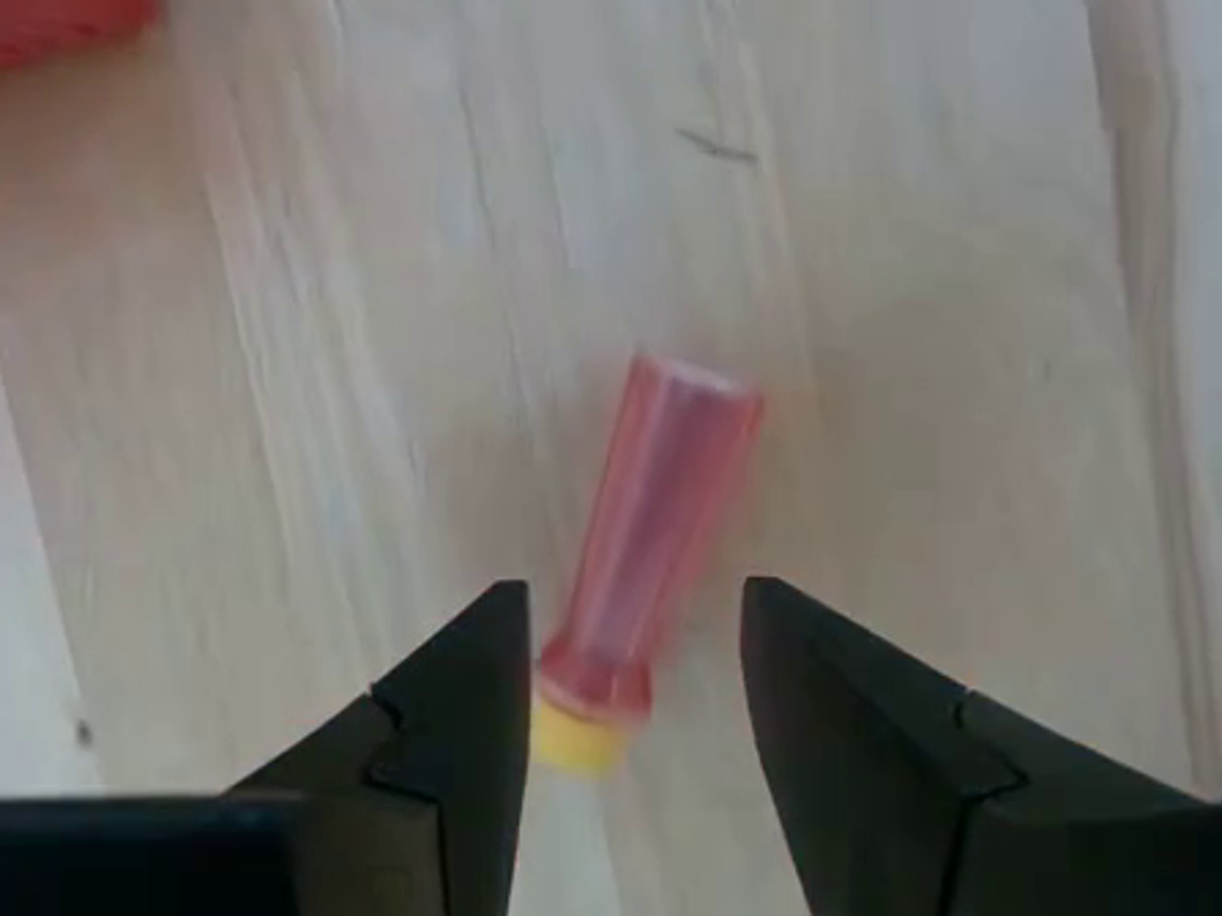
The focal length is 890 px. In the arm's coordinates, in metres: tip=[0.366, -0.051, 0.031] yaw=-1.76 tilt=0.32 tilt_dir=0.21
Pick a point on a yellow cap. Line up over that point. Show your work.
Yellow cap: at (575, 742)
Where the gripper would land: (635, 573)
Gap right in the picture: about -0.009 m
Gap up in the picture: about -0.026 m
Picture right, in the arm's axes = (cos(yaw), sin(yaw)) = (cos(-1.76), sin(-1.76)) = (-0.188, -0.982)
Picture up, in the arm's axes = (-sin(yaw), cos(yaw)) = (0.982, -0.188)
Move = gap right * picture right + gap up * picture up = -0.009 * (-0.188, -0.982) + (-0.026) * (0.982, -0.188) = (-0.024, 0.014) m
New position = tip + move = (0.366, -0.051) + (-0.024, 0.014) = (0.342, -0.037) m
Distance to move = sqrt((-0.024)^2 + 0.014^2) = 0.028 m
Lined up already (within 0.02 m)? 0.028 >= 0.02, so no
